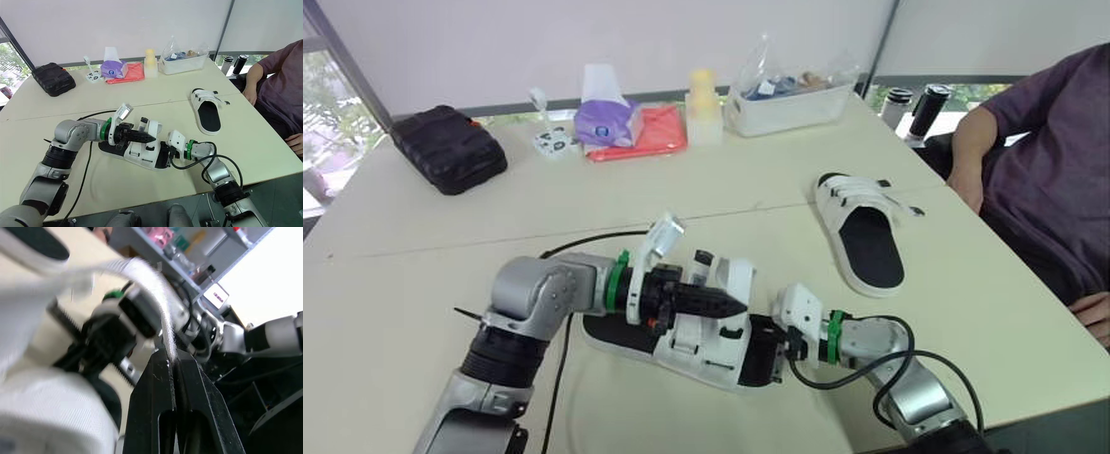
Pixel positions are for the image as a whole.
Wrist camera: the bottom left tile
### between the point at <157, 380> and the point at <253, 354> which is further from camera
the point at <253, 354>

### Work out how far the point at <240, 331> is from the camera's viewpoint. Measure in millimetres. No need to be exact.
327 mm

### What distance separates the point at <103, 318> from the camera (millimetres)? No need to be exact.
168 mm

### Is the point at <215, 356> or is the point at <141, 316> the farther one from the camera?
the point at <215, 356>

